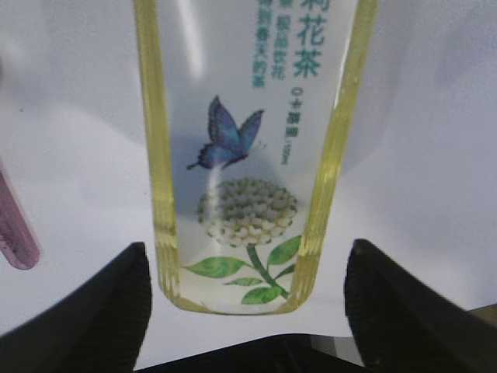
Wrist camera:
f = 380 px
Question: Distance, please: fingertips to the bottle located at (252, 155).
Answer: 37 millimetres

